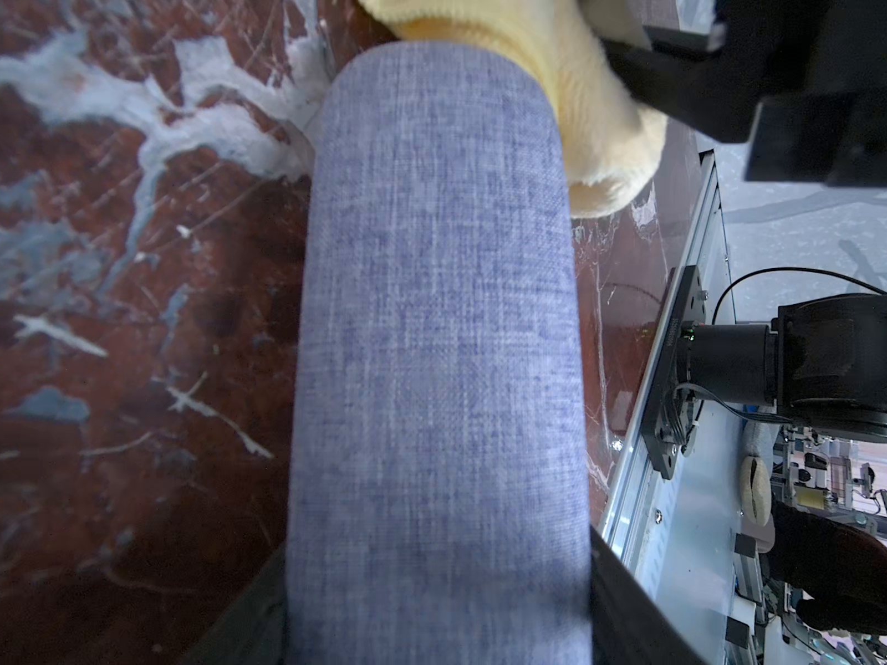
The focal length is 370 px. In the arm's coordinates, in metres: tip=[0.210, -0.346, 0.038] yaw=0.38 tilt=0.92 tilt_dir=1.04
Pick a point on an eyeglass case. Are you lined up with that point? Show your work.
Eyeglass case: at (432, 346)
Spot straight below the gripper: (379, 509)
Gap right in the picture ≈ -0.020 m (measured in the arm's xy plane; from this camera angle, the point appears right of the landing spot)
Gap up in the picture ≈ 0.046 m
Picture right, in the arm's axes = (cos(yaw), sin(yaw)) = (cos(0.38), sin(0.38)) = (0.929, 0.371)
Picture up, in the arm's axes = (-sin(yaw), cos(yaw)) = (-0.371, 0.929)
Move = gap right × picture right + gap up × picture up = -0.020 × (0.929, 0.371) + 0.046 × (-0.371, 0.929) = (-0.036, 0.035) m
Goal = tip + move = (0.210, -0.346) + (-0.036, 0.035) = (0.174, -0.311) m
Distance to move = √((-0.036)² + 0.035²) = 0.050 m
Lined up (within 0.02 m)? 0.050 ≥ 0.02, so no
